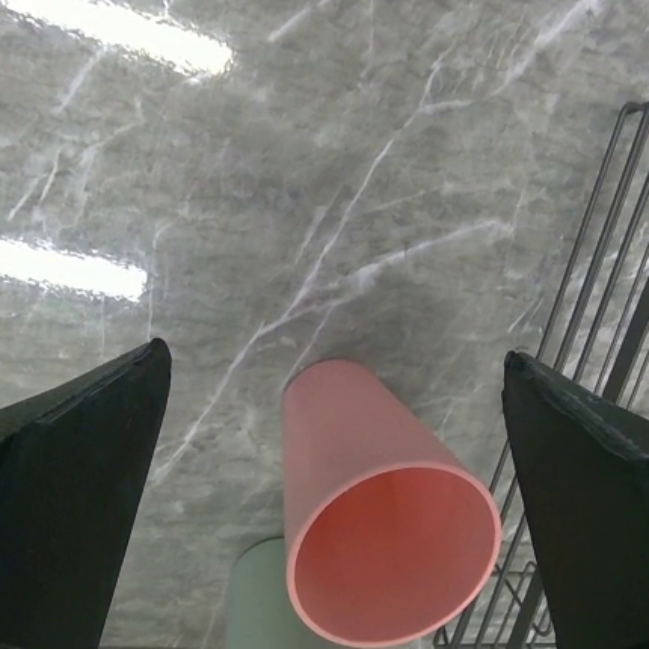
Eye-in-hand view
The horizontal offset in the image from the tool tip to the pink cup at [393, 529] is 2.2 centimeters right.
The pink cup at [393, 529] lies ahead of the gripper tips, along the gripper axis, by 1.0 centimeters.
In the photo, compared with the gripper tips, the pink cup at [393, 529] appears lower.
